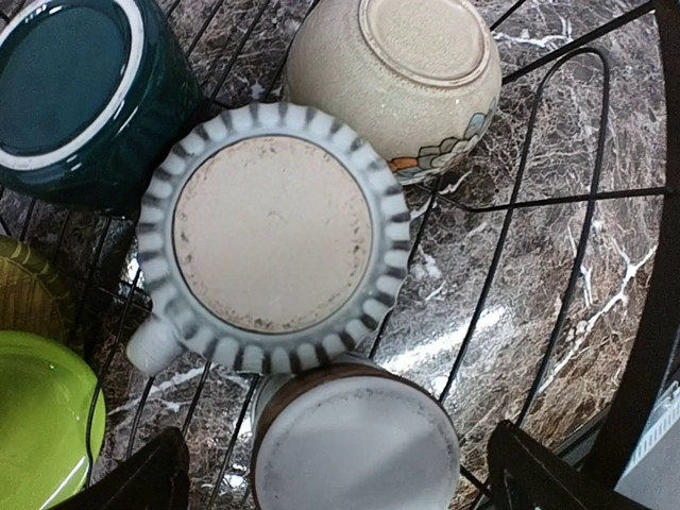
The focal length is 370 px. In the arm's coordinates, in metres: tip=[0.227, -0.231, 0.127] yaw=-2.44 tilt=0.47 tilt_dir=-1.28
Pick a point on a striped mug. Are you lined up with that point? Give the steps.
Striped mug: at (274, 234)
Where the gripper would land: (339, 447)
Offset right in the image ≈ -0.014 m
Offset up in the image ≈ 0.061 m
Image right, in the arm's axes = (cos(yaw), sin(yaw)) = (cos(-2.44), sin(-2.44)) = (-0.764, -0.645)
Image up, in the arm's axes = (-sin(yaw), cos(yaw)) = (0.645, -0.764)
Move = offset right × image right + offset up × image up = -0.014 × (-0.764, -0.645) + 0.061 × (0.645, -0.764) = (0.050, -0.038) m
Goal = tip + move = (0.227, -0.231) + (0.050, -0.038) = (0.277, -0.269) m
Distance to move = √(0.050² + (-0.038)²) = 0.063 m
Lined up (within 0.02 m)? 0.063 ≥ 0.02, so no
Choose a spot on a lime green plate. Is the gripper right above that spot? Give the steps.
Lime green plate: at (37, 425)
Where the gripper would land: (339, 447)
Offset right in the image ≈ -0.145 m
Offset up in the image ≈ -0.031 m (measured in the arm's xy plane; from this camera angle, the point appears above the landing spot)
Image right, in the arm's axes = (cos(yaw), sin(yaw)) = (cos(-2.44), sin(-2.44)) = (-0.764, -0.645)
Image up, in the arm's axes = (-sin(yaw), cos(yaw)) = (0.645, -0.764)
Move = offset right × image right + offset up × image up = -0.145 × (-0.764, -0.645) + (-0.031) × (0.645, -0.764) = (0.091, 0.117) m
Goal = tip + move = (0.227, -0.231) + (0.091, 0.117) = (0.318, -0.114) m
Distance to move = √(0.091² + 0.117²) = 0.148 m
Lined up (within 0.02 m)? 0.148 ≥ 0.02, so no
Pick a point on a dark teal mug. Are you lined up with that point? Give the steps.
Dark teal mug: at (74, 96)
Where the gripper would land: (339, 447)
Offset right in the image ≈ -0.078 m
Offset up in the image ≈ 0.104 m
Image right, in the arm's axes = (cos(yaw), sin(yaw)) = (cos(-2.44), sin(-2.44)) = (-0.764, -0.645)
Image up, in the arm's axes = (-sin(yaw), cos(yaw)) = (0.645, -0.764)
Move = offset right × image right + offset up × image up = -0.078 × (-0.764, -0.645) + 0.104 × (0.645, -0.764) = (0.127, -0.029) m
Goal = tip + move = (0.227, -0.231) + (0.127, -0.029) = (0.354, -0.260) m
Distance to move = √(0.127² + (-0.029)²) = 0.130 m
Lined up (within 0.02 m)? 0.130 ≥ 0.02, so no
